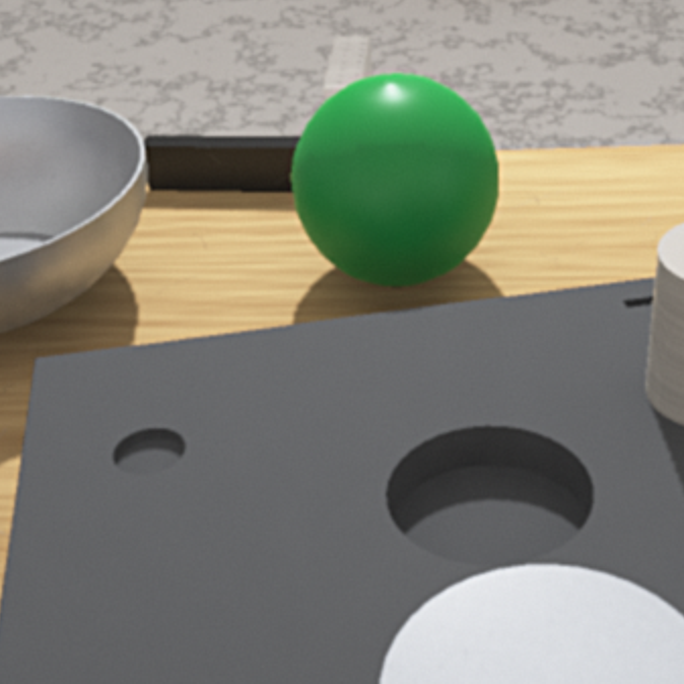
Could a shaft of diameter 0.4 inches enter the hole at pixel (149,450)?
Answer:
Yes
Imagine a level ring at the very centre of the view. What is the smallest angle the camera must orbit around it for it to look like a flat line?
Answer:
Roughly 35°
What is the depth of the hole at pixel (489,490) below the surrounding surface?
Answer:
Roughly 0.5 inches
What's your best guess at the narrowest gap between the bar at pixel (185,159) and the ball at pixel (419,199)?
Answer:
Roughly 1.2 inches
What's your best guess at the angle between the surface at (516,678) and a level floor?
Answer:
Roughly 0°
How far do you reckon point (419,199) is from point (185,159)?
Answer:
Roughly 5.3 inches
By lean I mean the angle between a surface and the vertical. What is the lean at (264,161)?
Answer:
Roughly 0°
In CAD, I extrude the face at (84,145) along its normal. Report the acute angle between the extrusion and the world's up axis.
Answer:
Roughly 68°
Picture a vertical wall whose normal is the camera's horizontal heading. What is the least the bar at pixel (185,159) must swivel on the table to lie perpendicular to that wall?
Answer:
Roughly 76°
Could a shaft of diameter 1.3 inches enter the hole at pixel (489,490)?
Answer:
Yes
